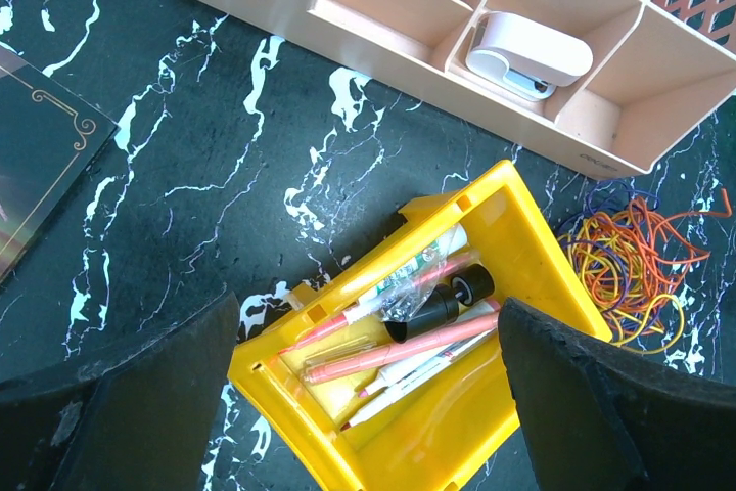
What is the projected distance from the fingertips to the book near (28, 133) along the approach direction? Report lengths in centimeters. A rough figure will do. 10 centimeters
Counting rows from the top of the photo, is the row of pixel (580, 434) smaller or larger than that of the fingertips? larger
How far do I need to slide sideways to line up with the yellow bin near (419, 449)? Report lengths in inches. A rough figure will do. right: 1 inch
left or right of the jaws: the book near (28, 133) left
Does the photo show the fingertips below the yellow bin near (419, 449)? no
